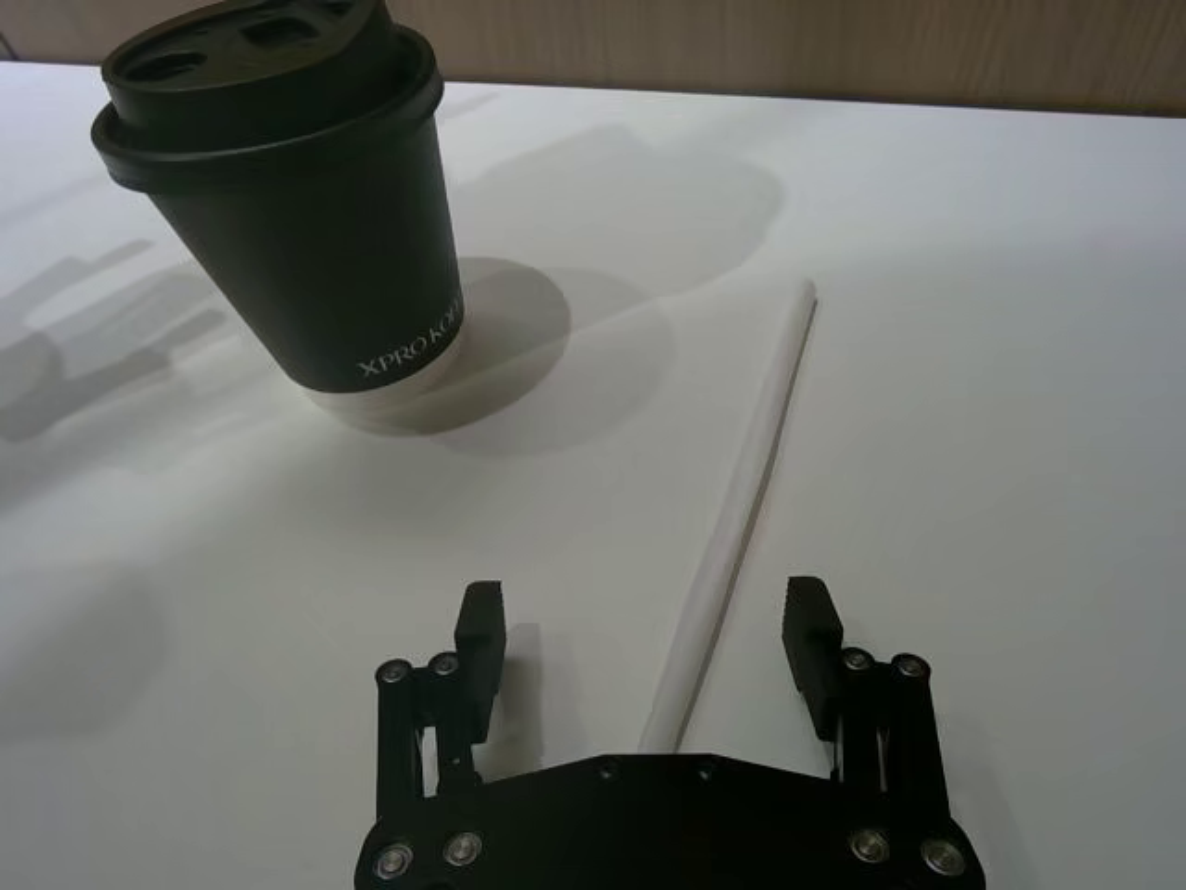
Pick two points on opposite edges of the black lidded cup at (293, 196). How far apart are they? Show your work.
Real size: about 7.2 cm
Opposite edges: (160, 210), (444, 181)
Size in pixels = sqrt((444 - 160)^2 + (210 - 181)^2) = 285 px
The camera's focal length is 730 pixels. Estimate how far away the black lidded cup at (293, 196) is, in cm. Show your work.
Distance = focal length * real size / size in pixels = 730 * 7.2 / 285 = 18.4 cm
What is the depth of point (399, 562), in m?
0.20
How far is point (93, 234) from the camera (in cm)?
34.5
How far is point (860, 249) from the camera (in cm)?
27.6
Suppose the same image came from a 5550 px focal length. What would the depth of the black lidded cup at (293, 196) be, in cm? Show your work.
Distance = focal length * real size / size in pixels = 5550 * 7.2 / 285 = 140.2 cm
